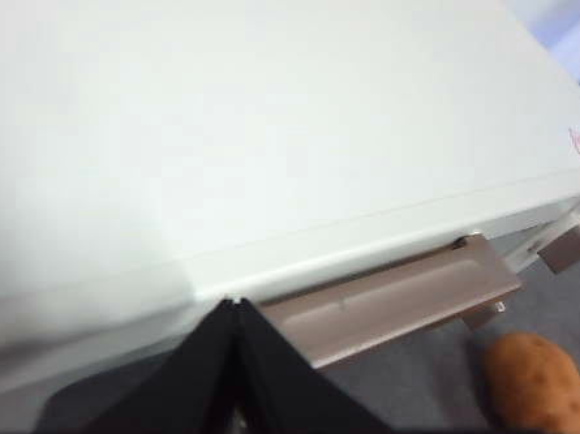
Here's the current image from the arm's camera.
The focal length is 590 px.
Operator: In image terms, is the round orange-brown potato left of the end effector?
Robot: no
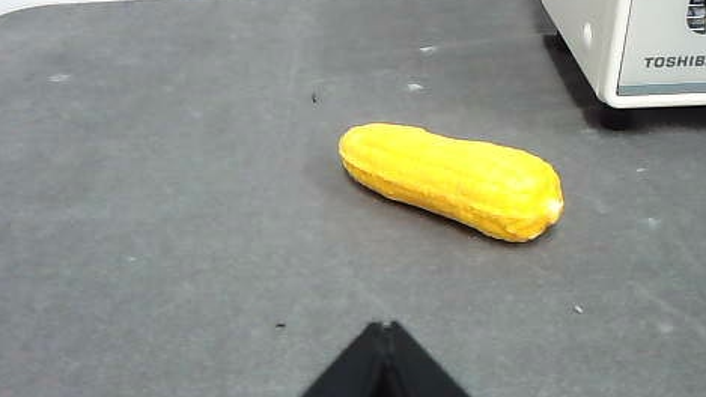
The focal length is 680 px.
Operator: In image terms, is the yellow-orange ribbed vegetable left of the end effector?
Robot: no
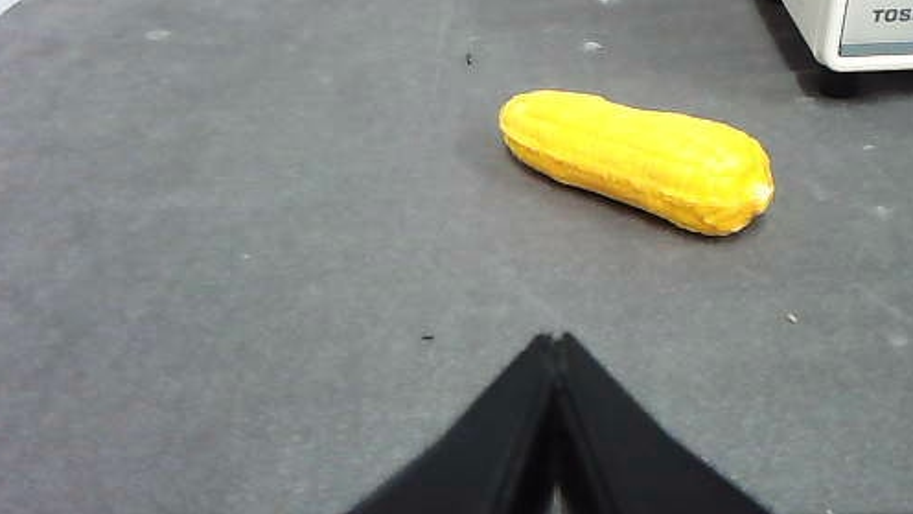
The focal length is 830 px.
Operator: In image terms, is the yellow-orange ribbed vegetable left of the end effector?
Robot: no
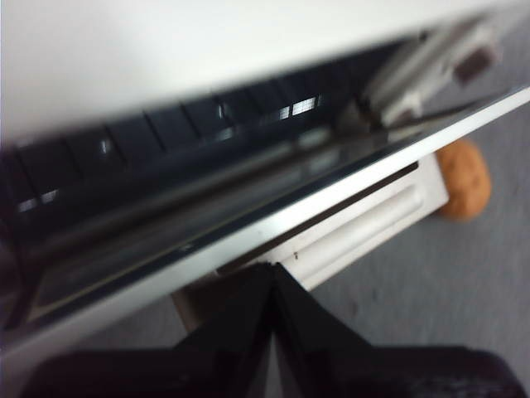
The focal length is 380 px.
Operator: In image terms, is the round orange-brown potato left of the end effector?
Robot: no
